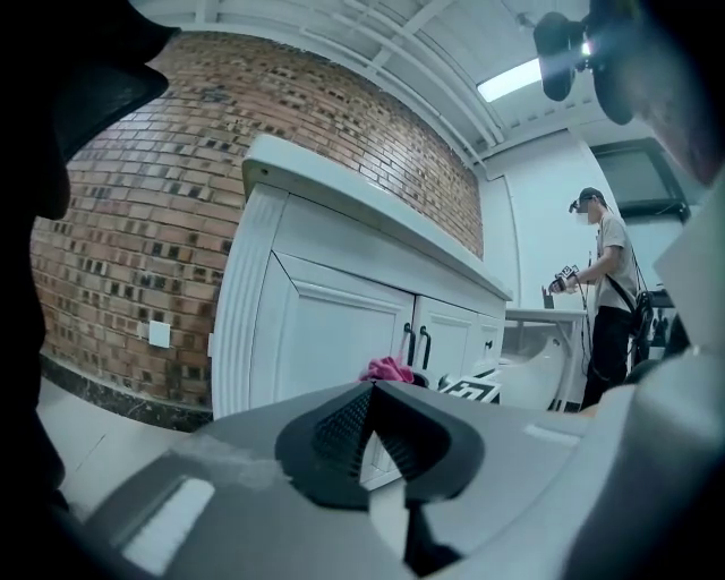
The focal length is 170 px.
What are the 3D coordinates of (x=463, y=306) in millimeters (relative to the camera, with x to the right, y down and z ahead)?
(281, 41, 452)

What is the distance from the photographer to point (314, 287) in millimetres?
237

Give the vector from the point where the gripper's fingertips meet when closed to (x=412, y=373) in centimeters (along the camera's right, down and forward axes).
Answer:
(7.6, 9.2, 17.3)

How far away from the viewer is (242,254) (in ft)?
0.612

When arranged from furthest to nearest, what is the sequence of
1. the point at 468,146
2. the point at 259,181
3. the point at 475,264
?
the point at 468,146 > the point at 475,264 > the point at 259,181

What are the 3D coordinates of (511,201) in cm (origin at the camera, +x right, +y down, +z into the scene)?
(155.8, -97.8, 137.7)

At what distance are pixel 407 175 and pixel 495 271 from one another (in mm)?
1247

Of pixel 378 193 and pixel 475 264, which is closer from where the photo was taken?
pixel 378 193

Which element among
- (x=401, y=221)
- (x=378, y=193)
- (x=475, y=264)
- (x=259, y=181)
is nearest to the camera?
(x=259, y=181)

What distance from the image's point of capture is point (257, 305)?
0.196 m

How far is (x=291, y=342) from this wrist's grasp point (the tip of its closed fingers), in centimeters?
15.6

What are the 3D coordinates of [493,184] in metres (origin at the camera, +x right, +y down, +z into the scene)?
(1.513, -1.287, 1.556)

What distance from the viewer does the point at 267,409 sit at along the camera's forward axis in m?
0.065

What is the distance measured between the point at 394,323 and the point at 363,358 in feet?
0.294

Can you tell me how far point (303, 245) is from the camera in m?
0.229

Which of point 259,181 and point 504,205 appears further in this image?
point 504,205

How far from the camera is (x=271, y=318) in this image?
204 millimetres

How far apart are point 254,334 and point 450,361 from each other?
457 mm

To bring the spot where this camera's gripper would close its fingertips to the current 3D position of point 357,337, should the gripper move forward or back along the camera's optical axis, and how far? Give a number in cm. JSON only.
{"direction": "forward", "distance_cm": 16.8}

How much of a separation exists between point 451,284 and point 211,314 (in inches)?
30.87

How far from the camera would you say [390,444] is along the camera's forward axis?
8.0 centimetres

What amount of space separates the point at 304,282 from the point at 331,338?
0.305 ft

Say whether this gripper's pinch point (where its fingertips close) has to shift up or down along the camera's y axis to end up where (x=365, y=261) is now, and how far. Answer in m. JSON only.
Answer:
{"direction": "up", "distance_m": 0.105}

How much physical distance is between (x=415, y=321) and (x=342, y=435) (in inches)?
11.82

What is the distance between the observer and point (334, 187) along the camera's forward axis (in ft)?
0.679

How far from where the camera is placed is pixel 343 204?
23.8cm

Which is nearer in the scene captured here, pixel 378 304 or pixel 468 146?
pixel 378 304
